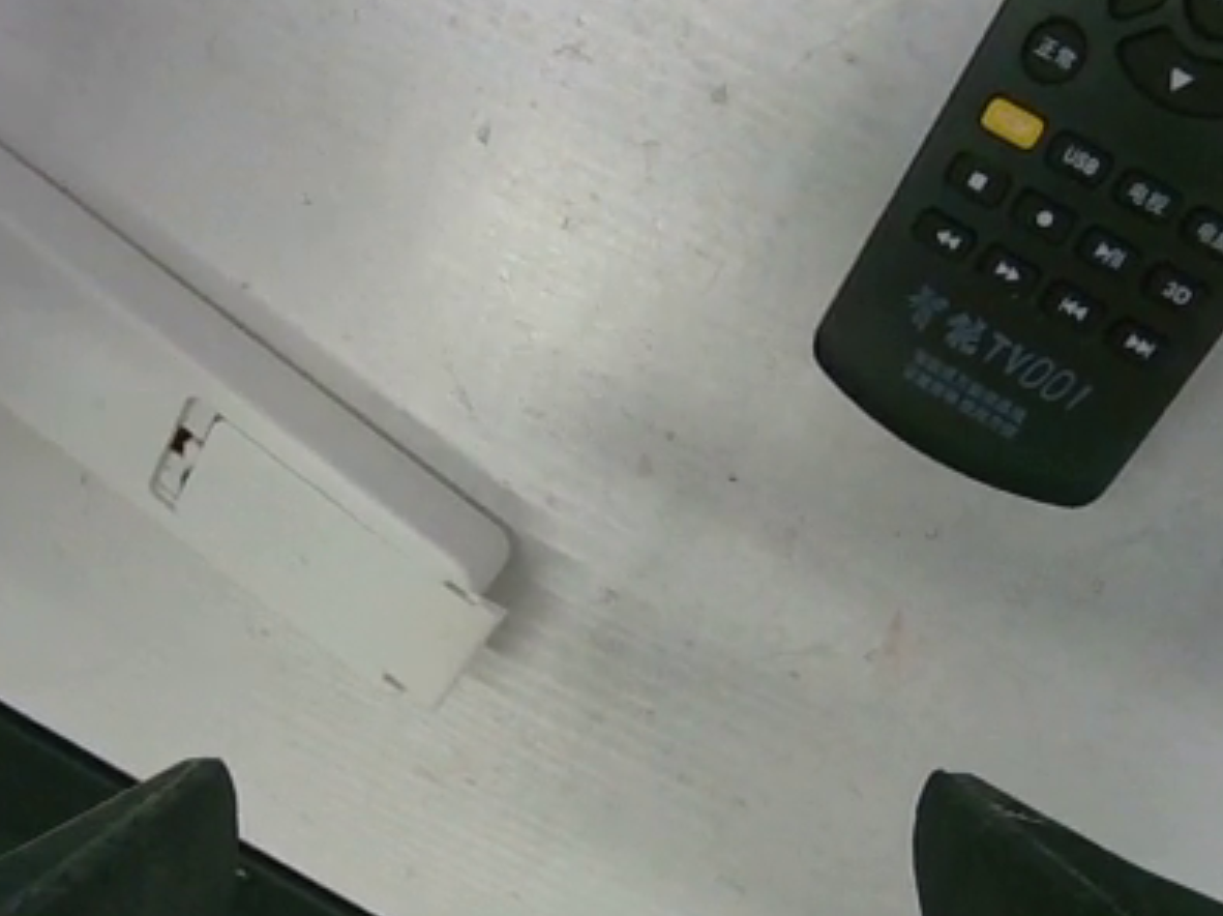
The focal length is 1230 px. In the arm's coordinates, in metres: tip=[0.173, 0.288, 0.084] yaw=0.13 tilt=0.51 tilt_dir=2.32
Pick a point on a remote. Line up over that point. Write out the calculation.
Remote: pixel (1193, 57)
Where the gripper would land: (720, 548)
Offset right in the image ≈ 0.060 m
Offset up in the image ≈ 0.081 m
Image right, in the arm's axes = (cos(yaw), sin(yaw)) = (cos(0.13), sin(0.13)) = (0.992, 0.130)
Image up, in the arm's axes = (-sin(yaw), cos(yaw)) = (-0.130, 0.992)
Move = offset right · image right + offset up · image up = 0.060 · (0.992, 0.130) + 0.081 · (-0.130, 0.992) = (0.049, 0.088) m
New position = tip + move = (0.173, 0.288) + (0.049, 0.088) = (0.222, 0.376) m
Length of the move = √(0.049² + 0.088²) = 0.101 m
Lined up before the move (within 0.02 m)? 0.101 ≥ 0.02, so no
